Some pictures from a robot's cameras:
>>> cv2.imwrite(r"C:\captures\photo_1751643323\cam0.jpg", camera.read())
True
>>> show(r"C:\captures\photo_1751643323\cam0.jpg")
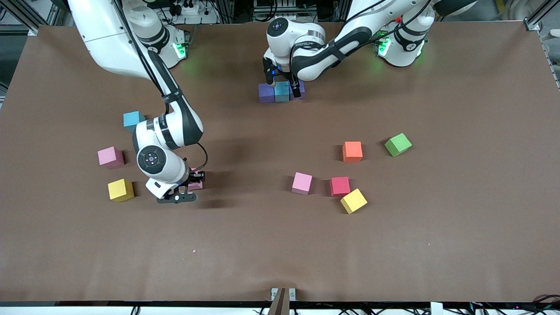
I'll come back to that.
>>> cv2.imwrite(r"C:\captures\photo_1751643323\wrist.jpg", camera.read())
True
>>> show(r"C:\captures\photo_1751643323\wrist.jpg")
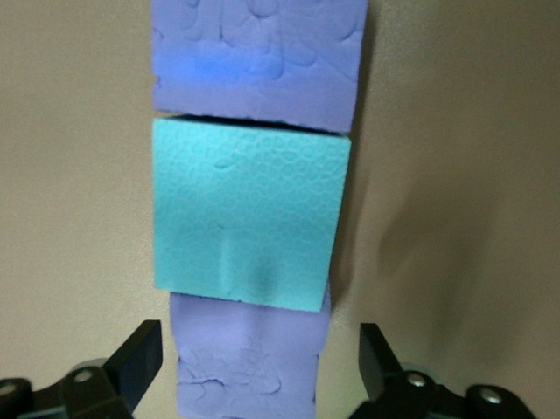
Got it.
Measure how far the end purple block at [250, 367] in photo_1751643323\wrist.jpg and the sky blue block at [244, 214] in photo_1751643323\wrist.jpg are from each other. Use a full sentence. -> Taking depth into account, the end purple block at [250, 367] in photo_1751643323\wrist.jpg and the sky blue block at [244, 214] in photo_1751643323\wrist.jpg are 2.5 inches apart.
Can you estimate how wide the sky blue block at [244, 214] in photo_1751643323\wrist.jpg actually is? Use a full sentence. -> The sky blue block at [244, 214] in photo_1751643323\wrist.jpg is approximately 2.4 inches in width.
